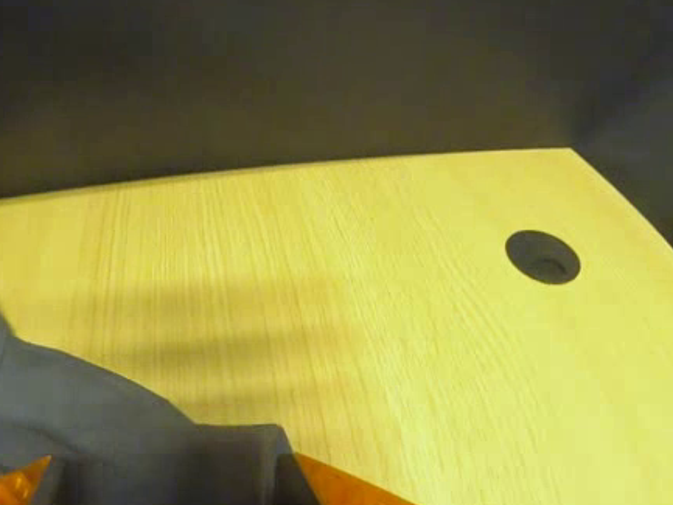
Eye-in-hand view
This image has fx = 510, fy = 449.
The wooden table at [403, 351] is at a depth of 25.9 cm.
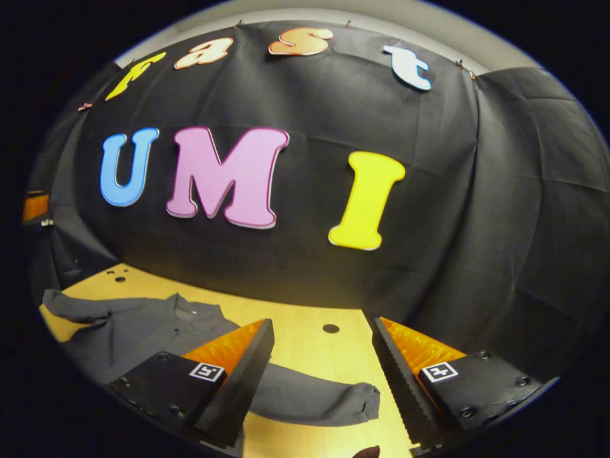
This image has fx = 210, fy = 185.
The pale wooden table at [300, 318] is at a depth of 60.9 cm.
